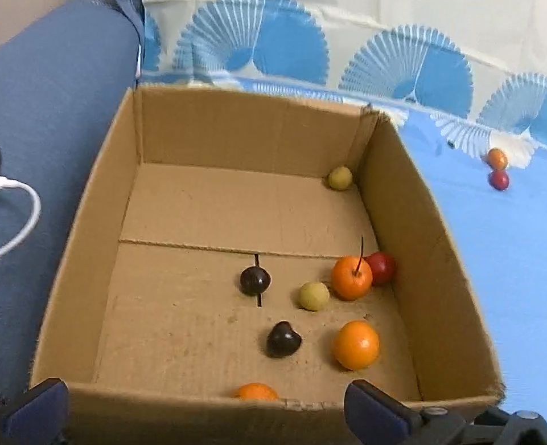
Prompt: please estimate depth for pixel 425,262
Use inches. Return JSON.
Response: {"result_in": 13.7}

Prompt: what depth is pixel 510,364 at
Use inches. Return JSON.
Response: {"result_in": 15.3}

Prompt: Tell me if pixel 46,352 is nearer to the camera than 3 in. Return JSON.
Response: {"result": false}

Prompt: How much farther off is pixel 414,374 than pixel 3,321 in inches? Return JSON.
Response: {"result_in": 4.4}

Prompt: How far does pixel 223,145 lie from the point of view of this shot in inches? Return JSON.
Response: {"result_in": 18.7}

